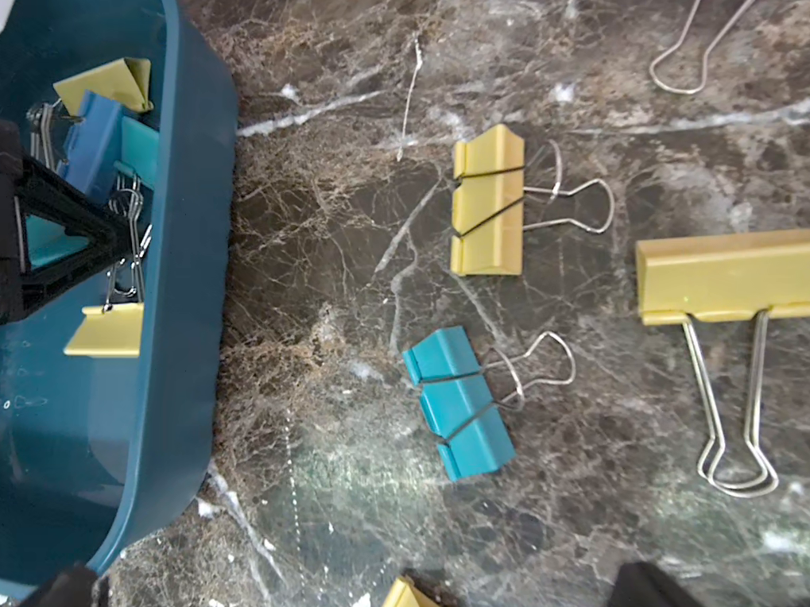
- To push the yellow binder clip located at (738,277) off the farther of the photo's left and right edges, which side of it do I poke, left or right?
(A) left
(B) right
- B
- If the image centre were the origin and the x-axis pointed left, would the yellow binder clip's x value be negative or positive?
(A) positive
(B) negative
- B
